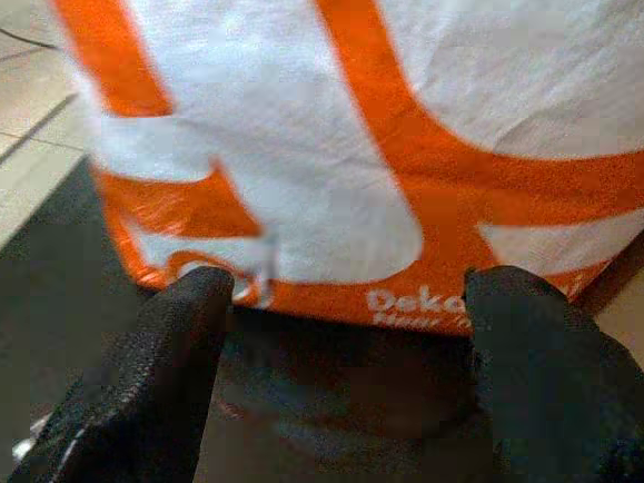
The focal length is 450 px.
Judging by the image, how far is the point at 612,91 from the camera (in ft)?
0.457

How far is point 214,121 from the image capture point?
0.175m

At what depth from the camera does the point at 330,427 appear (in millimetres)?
258

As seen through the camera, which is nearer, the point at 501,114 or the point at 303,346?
the point at 501,114

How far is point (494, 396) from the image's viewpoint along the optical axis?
0.087 meters

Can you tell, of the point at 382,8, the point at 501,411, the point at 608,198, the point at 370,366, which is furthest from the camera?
the point at 370,366

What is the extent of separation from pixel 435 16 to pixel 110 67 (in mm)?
127

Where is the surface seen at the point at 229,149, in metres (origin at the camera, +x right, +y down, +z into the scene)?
(-0.038, -0.037, 0.182)

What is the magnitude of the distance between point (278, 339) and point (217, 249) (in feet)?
0.279

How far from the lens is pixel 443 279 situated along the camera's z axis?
0.214 meters

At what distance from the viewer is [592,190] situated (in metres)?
0.170

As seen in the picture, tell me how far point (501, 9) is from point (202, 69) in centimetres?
10.1

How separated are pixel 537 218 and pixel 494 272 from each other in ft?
0.309

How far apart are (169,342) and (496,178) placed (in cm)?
13.8

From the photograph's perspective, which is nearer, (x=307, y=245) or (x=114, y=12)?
(x=114, y=12)

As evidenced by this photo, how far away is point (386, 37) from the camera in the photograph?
13.9 centimetres

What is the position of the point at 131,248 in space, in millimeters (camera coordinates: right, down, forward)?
(-114, 4, 266)

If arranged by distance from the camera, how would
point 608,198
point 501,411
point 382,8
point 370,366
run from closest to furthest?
point 501,411 < point 382,8 < point 608,198 < point 370,366

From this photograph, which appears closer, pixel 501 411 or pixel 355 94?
pixel 501 411

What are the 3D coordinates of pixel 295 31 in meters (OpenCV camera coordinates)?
(-0.009, -0.068, 0.145)

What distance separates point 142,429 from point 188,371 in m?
0.012

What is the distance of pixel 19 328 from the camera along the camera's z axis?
0.284m

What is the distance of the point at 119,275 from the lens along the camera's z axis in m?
0.315
